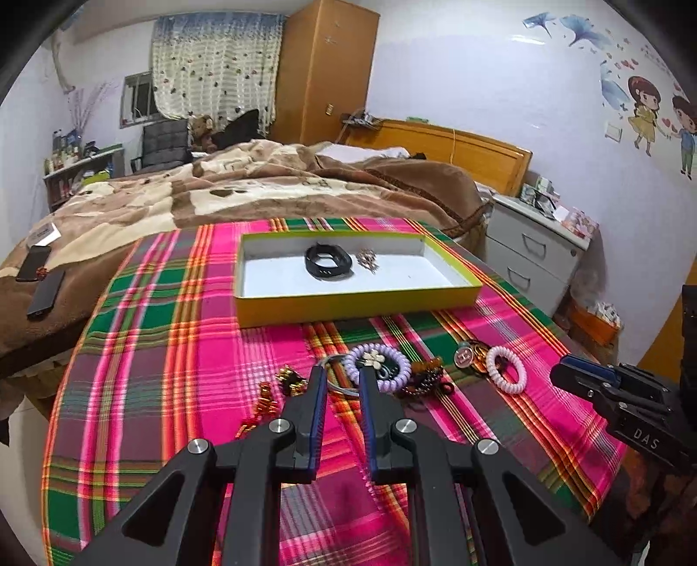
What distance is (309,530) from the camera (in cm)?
10.9

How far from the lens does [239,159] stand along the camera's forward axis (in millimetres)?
1142

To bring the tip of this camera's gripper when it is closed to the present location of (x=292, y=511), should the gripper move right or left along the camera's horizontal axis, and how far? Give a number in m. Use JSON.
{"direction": "left", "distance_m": 0.030}

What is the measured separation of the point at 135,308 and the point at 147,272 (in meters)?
0.080

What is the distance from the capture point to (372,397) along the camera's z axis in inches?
3.78

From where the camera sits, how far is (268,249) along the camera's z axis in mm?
346

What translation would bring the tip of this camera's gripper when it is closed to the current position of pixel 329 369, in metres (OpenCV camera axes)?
(-0.013, 0.018, 0.082)

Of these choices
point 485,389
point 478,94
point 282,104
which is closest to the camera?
point 485,389

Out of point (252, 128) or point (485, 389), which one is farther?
point (252, 128)

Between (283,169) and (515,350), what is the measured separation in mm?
1118

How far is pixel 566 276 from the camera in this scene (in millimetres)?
689

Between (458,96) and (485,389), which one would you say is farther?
(458,96)

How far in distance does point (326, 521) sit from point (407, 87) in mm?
2192

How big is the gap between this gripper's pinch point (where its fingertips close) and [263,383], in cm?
8.1

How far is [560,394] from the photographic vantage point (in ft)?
0.682

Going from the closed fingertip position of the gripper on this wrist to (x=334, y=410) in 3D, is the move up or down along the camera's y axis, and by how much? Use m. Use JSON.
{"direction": "down", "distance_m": 0.041}

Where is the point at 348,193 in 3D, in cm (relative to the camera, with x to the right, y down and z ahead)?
(1.1, -39.7, 89.9)

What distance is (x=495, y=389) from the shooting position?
0.212 m

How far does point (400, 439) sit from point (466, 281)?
11.86 inches

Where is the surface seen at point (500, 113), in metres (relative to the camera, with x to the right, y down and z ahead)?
(0.856, -1.059, 1.009)

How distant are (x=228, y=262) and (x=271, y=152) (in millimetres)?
1206

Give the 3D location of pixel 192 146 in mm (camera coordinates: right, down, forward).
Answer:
(-1382, -1436, 1817)

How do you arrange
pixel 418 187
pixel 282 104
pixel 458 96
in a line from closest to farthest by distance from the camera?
pixel 418 187 < pixel 458 96 < pixel 282 104

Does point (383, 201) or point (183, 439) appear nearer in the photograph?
point (183, 439)

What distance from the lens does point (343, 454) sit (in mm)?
155

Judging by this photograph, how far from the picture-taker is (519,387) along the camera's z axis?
0.206 metres

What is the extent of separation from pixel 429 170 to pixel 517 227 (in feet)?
1.347
